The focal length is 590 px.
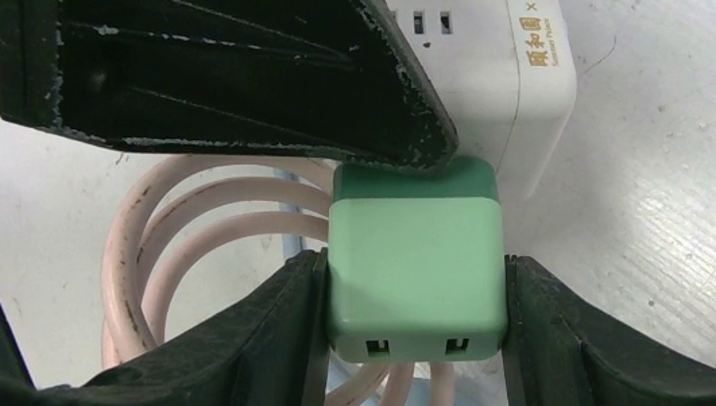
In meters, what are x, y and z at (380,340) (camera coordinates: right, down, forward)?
(0.005, 0.029, 0.126)

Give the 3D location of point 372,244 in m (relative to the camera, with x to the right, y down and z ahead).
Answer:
(0.004, 0.009, 0.132)

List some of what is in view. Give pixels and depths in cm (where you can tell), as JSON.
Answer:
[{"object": "green plug", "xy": [413, 262], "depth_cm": 12.9}, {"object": "pink cord coil", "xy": [211, 262]}]

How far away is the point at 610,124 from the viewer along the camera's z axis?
0.667ft

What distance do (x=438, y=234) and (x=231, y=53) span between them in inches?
2.28

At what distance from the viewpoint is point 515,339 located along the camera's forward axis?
119mm

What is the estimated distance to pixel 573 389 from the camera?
0.244 ft

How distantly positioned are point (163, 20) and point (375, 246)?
0.203 feet

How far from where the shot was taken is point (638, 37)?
207mm

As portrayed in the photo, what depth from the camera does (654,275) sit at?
0.183m

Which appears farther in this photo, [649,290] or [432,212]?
[649,290]

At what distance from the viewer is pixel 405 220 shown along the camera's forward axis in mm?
134

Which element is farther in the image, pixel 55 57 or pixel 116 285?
pixel 116 285

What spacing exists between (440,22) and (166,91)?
6.3 centimetres

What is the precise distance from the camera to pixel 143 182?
0.568 ft

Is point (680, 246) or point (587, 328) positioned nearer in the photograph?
point (587, 328)

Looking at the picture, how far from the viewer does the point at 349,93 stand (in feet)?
0.388

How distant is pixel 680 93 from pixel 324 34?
0.147m
